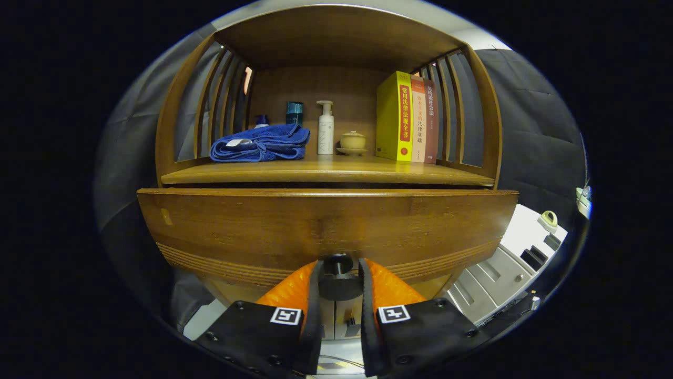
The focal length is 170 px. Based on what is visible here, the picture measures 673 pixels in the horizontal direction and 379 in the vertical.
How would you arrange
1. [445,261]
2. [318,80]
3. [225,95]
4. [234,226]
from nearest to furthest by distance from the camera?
[234,226] < [445,261] < [225,95] < [318,80]

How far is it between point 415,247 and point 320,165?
0.539 ft

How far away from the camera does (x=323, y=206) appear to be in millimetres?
128

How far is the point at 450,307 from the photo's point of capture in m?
0.052

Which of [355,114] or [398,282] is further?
[355,114]

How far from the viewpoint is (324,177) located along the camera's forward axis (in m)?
0.176

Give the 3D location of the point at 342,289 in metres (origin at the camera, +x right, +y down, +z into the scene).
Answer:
(0.001, 0.080, 0.112)

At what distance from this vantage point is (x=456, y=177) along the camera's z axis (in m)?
0.199

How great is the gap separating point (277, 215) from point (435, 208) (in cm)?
13.6

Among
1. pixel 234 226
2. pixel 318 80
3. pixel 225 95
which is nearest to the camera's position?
pixel 234 226

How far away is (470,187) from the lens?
0.211m

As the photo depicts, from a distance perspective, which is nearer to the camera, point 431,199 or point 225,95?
point 431,199

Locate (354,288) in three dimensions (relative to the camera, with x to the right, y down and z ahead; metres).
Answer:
(0.011, 0.079, 0.112)

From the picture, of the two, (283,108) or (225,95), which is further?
(283,108)

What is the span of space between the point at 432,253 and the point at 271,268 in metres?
0.169

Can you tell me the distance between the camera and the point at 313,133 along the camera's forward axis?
0.493m

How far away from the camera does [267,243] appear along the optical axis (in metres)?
0.134

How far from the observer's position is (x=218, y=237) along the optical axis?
0.128m

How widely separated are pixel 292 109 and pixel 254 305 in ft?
1.667

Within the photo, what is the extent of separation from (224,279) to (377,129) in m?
0.550

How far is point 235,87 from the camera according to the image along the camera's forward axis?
0.302 meters

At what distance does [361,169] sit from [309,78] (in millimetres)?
481

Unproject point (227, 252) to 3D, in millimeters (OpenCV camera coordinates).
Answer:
(-110, 63, 134)
